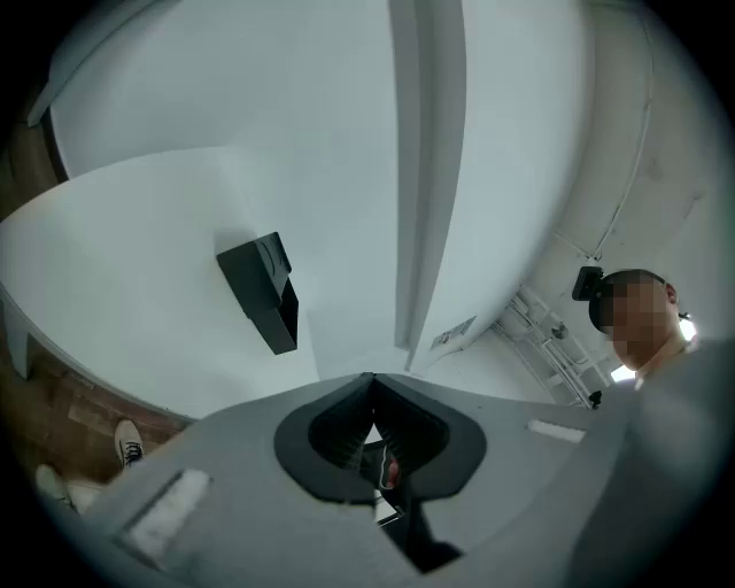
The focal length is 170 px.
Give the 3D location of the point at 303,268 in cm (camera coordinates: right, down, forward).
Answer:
(-26.3, -10.5, 68.6)

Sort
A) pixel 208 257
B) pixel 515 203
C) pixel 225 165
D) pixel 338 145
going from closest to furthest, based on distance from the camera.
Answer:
pixel 208 257 → pixel 225 165 → pixel 338 145 → pixel 515 203

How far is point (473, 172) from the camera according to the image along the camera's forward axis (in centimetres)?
47.4

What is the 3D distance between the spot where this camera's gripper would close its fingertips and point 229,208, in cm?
47.7

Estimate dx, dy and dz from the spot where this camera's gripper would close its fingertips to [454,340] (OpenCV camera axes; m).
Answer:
(0.921, 0.452, 1.611)

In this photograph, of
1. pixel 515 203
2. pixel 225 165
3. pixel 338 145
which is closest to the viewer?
pixel 225 165

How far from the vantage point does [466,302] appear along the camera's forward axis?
3.867 feet

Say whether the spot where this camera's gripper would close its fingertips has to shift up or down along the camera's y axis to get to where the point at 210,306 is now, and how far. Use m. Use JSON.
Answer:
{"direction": "up", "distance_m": 0.034}

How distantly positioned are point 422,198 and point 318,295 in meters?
0.636

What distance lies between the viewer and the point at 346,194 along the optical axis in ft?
1.797

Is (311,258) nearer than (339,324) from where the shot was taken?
Yes

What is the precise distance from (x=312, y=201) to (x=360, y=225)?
0.656ft

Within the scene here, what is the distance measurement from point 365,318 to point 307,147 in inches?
35.92

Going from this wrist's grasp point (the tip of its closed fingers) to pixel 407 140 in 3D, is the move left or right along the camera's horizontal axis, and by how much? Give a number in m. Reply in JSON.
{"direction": "right", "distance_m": 0.126}

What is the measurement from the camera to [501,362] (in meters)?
1.922

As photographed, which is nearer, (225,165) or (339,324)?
(225,165)

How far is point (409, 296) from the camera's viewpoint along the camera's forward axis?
43.08 inches

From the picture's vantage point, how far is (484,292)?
1.188 meters

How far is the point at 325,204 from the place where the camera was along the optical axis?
0.549 m

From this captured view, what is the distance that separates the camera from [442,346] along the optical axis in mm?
1676

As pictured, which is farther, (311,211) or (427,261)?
(427,261)

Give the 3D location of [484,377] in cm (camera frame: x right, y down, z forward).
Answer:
(150.3, 108.5, 187.3)

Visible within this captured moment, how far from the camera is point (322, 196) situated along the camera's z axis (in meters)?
0.526

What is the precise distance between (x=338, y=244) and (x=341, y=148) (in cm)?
34.1

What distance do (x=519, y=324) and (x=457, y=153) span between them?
2.184 meters

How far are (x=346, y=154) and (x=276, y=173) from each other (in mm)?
223

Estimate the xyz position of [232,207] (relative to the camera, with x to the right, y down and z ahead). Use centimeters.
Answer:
(-33.8, -21.7, 34.3)
